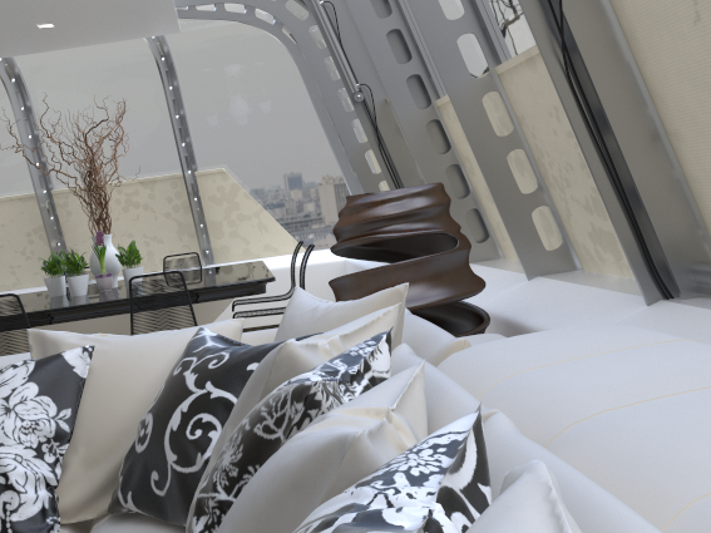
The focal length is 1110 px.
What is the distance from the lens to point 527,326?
4.38 meters

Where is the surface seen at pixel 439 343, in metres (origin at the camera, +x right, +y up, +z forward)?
(0.20, -0.19, 2.70)

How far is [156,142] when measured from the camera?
11703mm

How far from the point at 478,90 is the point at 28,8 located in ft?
14.4

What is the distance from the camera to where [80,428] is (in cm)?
300

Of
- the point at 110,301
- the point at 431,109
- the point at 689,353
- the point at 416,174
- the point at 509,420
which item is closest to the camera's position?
the point at 509,420

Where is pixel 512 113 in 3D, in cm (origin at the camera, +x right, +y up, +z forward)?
(74, 72, 520)

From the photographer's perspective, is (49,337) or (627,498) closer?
(627,498)

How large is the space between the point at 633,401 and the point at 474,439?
1.36 ft

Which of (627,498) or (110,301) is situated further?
(110,301)

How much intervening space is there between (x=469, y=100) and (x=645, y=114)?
1.65 m

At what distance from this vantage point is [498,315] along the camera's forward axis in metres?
4.86

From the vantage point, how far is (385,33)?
666 cm

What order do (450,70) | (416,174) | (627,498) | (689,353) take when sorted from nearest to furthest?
1. (627,498)
2. (689,353)
3. (450,70)
4. (416,174)

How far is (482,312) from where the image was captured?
4.61 metres

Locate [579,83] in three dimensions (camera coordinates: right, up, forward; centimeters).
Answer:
(75, 61, 364)

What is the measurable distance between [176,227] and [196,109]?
1.29 meters

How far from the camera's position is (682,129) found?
3437 mm

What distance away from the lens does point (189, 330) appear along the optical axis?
3.22 meters

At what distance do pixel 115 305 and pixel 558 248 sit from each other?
3.48 m

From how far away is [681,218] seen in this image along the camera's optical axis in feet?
11.9

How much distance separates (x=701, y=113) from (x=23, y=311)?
5.01m

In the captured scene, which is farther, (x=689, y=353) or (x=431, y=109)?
(x=431, y=109)
